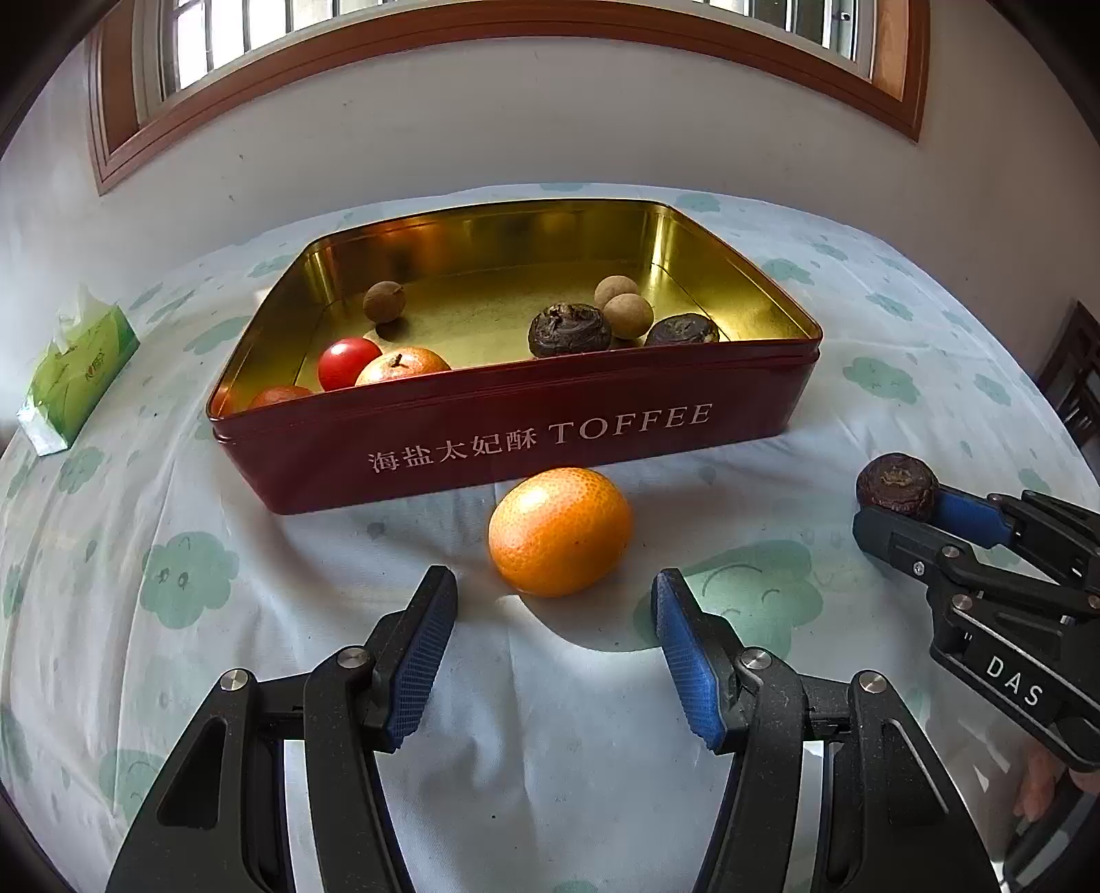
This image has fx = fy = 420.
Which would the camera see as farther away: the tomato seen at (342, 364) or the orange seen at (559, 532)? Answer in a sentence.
Measured from the camera, the farther of the tomato seen at (342, 364) and the orange seen at (559, 532) is the tomato.
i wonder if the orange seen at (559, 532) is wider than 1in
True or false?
True.
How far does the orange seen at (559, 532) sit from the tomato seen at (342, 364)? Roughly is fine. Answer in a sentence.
The direct distance between the tomato seen at (342, 364) and the orange seen at (559, 532) works out to 5in.
